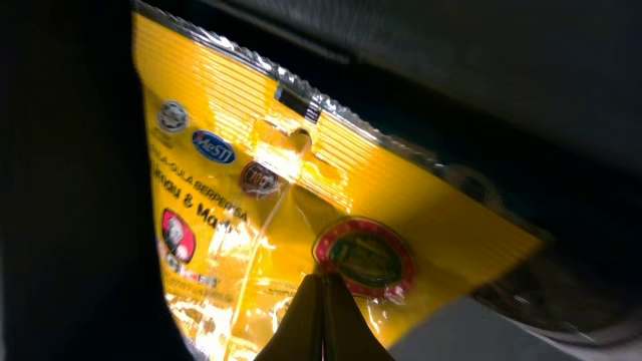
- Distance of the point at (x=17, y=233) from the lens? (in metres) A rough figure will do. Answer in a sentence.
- Seen from the camera, the point at (x=17, y=233) lies at a depth of 0.11m.
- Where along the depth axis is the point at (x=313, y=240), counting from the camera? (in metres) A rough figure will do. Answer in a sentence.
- The range from the camera to the point at (x=313, y=240) is 0.10m.
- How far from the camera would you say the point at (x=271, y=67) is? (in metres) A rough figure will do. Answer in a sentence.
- Seen from the camera, the point at (x=271, y=67) lies at a depth of 0.09m.
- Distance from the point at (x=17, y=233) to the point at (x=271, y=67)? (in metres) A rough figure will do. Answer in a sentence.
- The real-world distance between the point at (x=271, y=67) and the point at (x=17, y=233) is approximately 0.10m.
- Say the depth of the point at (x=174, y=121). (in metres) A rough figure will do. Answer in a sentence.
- The distance between the lens and the point at (x=174, y=121) is 0.11m.
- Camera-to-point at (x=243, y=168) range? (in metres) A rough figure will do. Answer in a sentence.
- From the viewpoint of this photo, the point at (x=243, y=168) is 0.10m away.
